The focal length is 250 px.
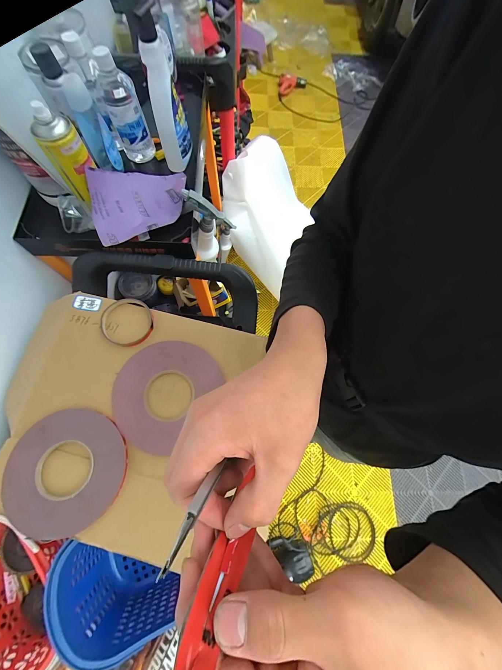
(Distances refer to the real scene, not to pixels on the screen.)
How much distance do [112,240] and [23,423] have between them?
347mm

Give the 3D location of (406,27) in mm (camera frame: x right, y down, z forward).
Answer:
(961, -1896, 1584)

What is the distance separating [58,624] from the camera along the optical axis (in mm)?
315

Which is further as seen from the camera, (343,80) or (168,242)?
(343,80)

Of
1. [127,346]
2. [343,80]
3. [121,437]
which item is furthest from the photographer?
[343,80]

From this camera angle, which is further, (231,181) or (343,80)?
(343,80)

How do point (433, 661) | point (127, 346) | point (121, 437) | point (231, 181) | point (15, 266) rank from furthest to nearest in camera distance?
point (231, 181) > point (15, 266) > point (127, 346) > point (121, 437) > point (433, 661)

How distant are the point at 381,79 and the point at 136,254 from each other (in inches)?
103.61

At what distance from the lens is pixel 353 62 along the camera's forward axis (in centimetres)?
185.2

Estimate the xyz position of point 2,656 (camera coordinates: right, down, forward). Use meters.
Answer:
(-0.359, 0.465, 0.354)

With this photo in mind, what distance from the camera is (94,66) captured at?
44.0cm

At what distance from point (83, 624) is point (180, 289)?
78.0 cm

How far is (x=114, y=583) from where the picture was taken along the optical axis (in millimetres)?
412

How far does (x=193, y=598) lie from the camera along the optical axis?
0.424ft

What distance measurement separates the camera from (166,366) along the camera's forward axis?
0.424m

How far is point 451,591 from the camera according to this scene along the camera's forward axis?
5.96 inches

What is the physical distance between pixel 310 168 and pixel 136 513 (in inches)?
84.63

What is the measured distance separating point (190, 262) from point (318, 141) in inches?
76.07

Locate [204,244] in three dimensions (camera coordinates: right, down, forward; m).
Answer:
(-0.112, -0.218, 0.611)

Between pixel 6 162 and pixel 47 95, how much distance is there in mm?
133

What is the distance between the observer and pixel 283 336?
8.51 inches

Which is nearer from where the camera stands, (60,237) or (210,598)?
(210,598)

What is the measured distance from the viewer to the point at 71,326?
0.436m
